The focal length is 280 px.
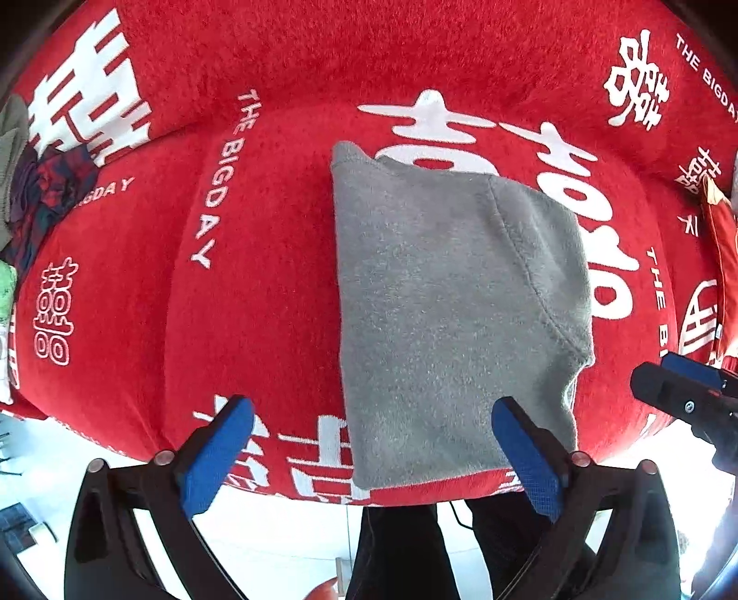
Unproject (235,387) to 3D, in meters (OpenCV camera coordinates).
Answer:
(-0.127, 0.069, 0.244)

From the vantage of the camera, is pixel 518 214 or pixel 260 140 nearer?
pixel 518 214

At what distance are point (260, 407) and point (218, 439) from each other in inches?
6.91

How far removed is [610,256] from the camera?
0.261 metres

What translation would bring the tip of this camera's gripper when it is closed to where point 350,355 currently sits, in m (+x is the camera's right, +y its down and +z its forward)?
(-0.014, -0.004, 0.078)

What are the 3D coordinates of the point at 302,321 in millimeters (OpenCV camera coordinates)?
(-60, 7, 250)

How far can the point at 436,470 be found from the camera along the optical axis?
0.668ft

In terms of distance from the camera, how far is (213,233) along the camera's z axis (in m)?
0.275

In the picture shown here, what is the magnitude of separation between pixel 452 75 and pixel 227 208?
32.8cm

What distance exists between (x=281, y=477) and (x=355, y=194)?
0.282m

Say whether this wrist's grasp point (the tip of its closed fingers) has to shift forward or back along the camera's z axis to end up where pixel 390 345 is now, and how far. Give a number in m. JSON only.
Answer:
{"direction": "forward", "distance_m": 0.070}

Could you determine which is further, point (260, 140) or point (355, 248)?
point (260, 140)

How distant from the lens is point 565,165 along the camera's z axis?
11.55 inches

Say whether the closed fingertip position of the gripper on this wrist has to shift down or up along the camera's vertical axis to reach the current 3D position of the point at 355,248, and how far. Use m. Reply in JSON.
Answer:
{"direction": "up", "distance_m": 0.086}

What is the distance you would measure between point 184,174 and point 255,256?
217mm

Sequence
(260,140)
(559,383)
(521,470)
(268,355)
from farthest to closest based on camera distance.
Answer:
(260,140), (268,355), (559,383), (521,470)

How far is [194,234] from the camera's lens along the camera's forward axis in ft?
0.930

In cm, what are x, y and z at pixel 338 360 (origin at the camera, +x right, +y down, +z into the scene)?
(-2.7, 4.0, 24.3)

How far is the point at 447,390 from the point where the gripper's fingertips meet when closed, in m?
0.091

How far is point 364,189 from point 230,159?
8.42 inches

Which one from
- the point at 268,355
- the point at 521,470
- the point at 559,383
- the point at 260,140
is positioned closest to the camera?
the point at 521,470

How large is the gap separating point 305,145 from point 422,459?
35.1 centimetres

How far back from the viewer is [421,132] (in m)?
0.297

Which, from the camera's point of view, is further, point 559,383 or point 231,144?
point 231,144

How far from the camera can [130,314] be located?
0.853ft

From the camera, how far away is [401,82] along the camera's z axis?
0.930 ft

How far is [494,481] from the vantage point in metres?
0.241
